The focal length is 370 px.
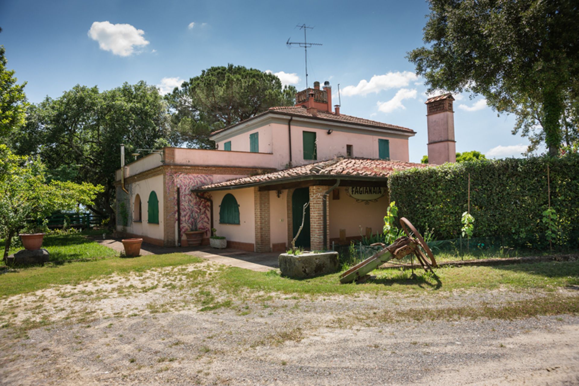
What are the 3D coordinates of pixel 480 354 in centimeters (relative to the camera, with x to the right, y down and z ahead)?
(191, 161, 368)

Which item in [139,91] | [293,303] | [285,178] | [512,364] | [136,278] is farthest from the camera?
[139,91]

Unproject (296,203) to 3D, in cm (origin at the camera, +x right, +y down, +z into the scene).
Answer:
(26, 40, 1396)

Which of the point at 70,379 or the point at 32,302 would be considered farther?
the point at 32,302

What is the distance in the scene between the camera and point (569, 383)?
3.04 m

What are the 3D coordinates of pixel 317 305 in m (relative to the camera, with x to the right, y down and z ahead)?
(0.45, 1.76, 5.77)

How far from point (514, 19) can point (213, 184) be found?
11.5m

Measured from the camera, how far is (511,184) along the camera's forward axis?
9.05 m

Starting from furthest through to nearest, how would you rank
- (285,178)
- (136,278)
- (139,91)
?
(139,91) > (285,178) > (136,278)

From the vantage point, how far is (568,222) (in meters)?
8.78

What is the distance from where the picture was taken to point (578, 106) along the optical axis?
17656 millimetres

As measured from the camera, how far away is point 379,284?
6.94m

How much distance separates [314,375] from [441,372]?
115cm

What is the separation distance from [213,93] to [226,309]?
76.0ft

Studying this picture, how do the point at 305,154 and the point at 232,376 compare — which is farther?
the point at 305,154

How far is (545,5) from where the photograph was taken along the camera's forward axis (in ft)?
28.2

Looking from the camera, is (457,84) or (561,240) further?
(457,84)

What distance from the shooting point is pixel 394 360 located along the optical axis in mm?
3645

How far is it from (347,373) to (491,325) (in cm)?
216

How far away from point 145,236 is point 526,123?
85.0 ft

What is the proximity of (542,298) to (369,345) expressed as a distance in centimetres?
316

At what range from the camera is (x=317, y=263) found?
8.04 metres

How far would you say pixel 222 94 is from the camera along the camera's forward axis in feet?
85.8
